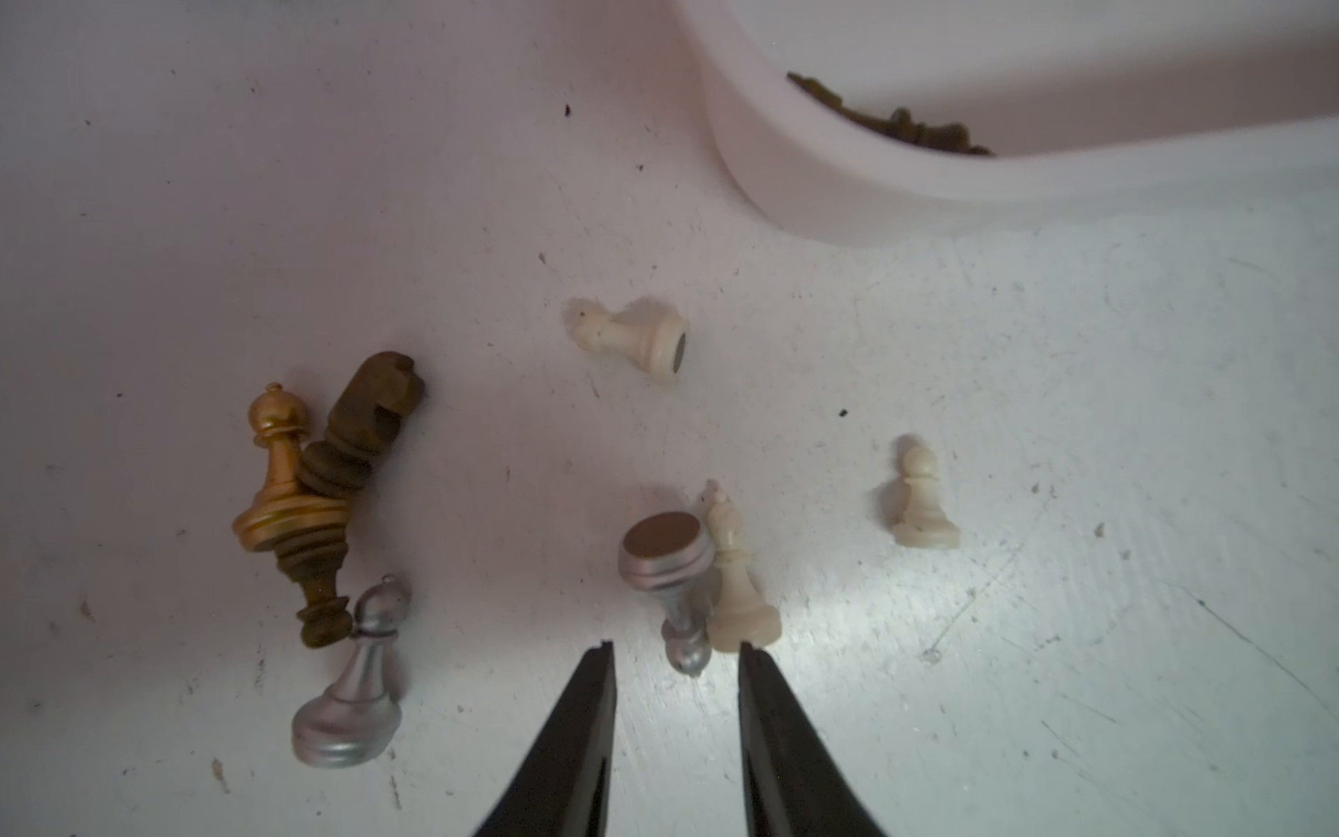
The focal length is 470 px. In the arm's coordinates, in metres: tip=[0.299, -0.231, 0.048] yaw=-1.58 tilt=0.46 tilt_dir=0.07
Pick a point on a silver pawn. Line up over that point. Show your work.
Silver pawn: pixel (349, 697)
Spot straight below the gripper: (677, 607)
Gap right in the picture ≈ -0.087 m
Gap up in the picture ≈ -0.020 m
Picture right, in the arm's axes = (cos(yaw), sin(yaw)) = (cos(-1.58), sin(-1.58)) = (-0.009, -1.000)
Picture up, in the arm's axes = (-sin(yaw), cos(yaw)) = (1.000, -0.009)
Move = gap right × picture right + gap up × picture up = -0.087 × (-0.009, -1.000) + (-0.020) × (1.000, -0.009) = (-0.019, 0.087) m
New position = tip + move = (0.299, -0.231) + (-0.019, 0.087) = (0.280, -0.144) m
Length of the move = √((-0.019)² + 0.087²) = 0.089 m
Lined up already (within 0.02 m)? 0.089 ≥ 0.02, so no
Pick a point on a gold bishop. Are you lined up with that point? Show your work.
Gold bishop: pixel (273, 464)
Spot straight below the gripper: (677, 607)
Gap right in the picture ≈ -0.108 m
Gap up in the picture ≈ 0.038 m
Picture right, in the arm's axes = (cos(yaw), sin(yaw)) = (cos(-1.58), sin(-1.58)) = (-0.009, -1.000)
Picture up, in the arm's axes = (-sin(yaw), cos(yaw)) = (1.000, -0.009)
Move = gap right × picture right + gap up × picture up = -0.108 × (-0.009, -1.000) + 0.038 × (1.000, -0.009) = (0.039, 0.108) m
New position = tip + move = (0.299, -0.231) + (0.039, 0.108) = (0.338, -0.123) m
Length of the move = √(0.039² + 0.108²) = 0.115 m
Lined up (within 0.02 m)? 0.115 ≥ 0.02, so no
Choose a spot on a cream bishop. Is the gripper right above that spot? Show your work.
Cream bishop: pixel (736, 579)
Spot straight below the gripper: (677, 607)
Gap right in the picture ≈ 0.017 m
Gap up in the picture ≈ 0.007 m
Picture right, in the arm's axes = (cos(yaw), sin(yaw)) = (cos(-1.58), sin(-1.58)) = (-0.009, -1.000)
Picture up, in the arm's axes = (-sin(yaw), cos(yaw)) = (1.000, -0.009)
Move = gap right × picture right + gap up × picture up = 0.017 × (-0.009, -1.000) + 0.007 × (1.000, -0.009) = (0.007, -0.017) m
New position = tip + move = (0.299, -0.231) + (0.007, -0.017) = (0.306, -0.248) m
Length of the move = √(0.007² + (-0.017)²) = 0.018 m
Lined up (within 0.02 m)? 0.018 < 0.02, so yes
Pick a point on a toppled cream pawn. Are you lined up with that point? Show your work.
Toppled cream pawn: pixel (629, 337)
Spot straight below the gripper: (677, 607)
Gap right in the picture ≈ -0.012 m
Gap up in the picture ≈ 0.069 m
Picture right, in the arm's axes = (cos(yaw), sin(yaw)) = (cos(-1.58), sin(-1.58)) = (-0.009, -1.000)
Picture up, in the arm's axes = (-sin(yaw), cos(yaw)) = (1.000, -0.009)
Move = gap right × picture right + gap up × picture up = -0.012 × (-0.009, -1.000) + 0.069 × (1.000, -0.009) = (0.069, 0.011) m
New position = tip + move = (0.299, -0.231) + (0.069, 0.011) = (0.368, -0.220) m
Length of the move = √(0.069² + 0.011²) = 0.070 m
Lined up (within 0.02 m)? 0.070 ≥ 0.02, so no
